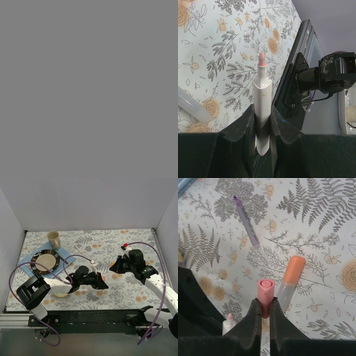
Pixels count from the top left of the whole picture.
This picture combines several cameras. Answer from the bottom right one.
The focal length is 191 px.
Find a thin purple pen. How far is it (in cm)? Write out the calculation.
Position in the image: (246, 228)
Edges: (234, 196), (257, 247)
Apparent size = sqrt((257 - 234)**2 + (247 - 196)**2) = 56 px
Real size ~ 10.3 cm
Depth = focal length * real size / apparent size = 191 * 10.3 / 56 = 35.1 cm
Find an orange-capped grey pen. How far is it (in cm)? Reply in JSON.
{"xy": [288, 280], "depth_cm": 28.4}
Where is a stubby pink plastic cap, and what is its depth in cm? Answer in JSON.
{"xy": [266, 288], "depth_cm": 13.3}
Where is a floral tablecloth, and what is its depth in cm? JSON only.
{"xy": [346, 321], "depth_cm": 26.7}
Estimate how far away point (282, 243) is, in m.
0.307
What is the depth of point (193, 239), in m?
0.404
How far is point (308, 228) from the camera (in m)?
0.286
